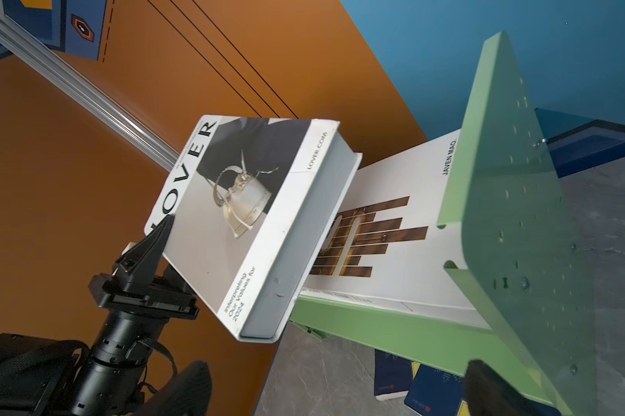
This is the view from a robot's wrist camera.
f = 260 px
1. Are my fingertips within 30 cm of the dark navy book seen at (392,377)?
no
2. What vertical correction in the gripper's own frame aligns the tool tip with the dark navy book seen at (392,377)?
down: 35.2 cm
